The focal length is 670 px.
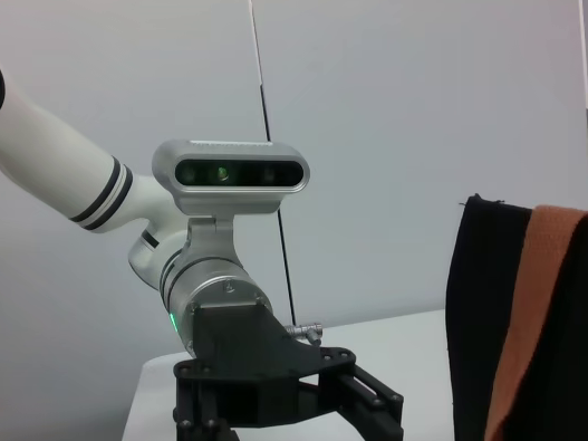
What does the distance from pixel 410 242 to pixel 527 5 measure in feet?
1.06

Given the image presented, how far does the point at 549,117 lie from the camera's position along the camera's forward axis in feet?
2.84

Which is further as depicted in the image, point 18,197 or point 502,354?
point 18,197

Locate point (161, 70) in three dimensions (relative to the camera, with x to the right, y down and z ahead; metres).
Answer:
(-0.157, -0.176, 0.805)

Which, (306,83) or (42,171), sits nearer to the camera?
(42,171)

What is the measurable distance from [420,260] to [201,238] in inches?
17.74

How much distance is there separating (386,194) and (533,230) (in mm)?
567

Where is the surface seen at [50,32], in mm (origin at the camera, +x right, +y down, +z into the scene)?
(-279, -215, 786)

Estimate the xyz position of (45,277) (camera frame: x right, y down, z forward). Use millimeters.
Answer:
(-303, 69, 824)

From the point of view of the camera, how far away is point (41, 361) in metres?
0.84

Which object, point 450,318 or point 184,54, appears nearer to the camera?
point 450,318

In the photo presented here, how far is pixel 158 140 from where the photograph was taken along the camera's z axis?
2.673 feet

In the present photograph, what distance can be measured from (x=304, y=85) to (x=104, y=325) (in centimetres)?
38.5

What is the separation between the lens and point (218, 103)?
0.82m

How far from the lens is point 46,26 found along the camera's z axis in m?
0.78

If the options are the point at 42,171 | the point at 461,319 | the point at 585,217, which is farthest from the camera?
the point at 42,171

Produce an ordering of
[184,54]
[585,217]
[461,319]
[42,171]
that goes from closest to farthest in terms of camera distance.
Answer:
[585,217], [461,319], [42,171], [184,54]

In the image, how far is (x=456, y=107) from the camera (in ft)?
2.79

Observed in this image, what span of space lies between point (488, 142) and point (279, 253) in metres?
0.30

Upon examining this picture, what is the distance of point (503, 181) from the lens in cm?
86.9

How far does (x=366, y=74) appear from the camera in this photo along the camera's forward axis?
0.83 meters

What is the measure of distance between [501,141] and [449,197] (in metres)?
0.10

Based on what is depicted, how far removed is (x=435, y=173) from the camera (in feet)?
2.81
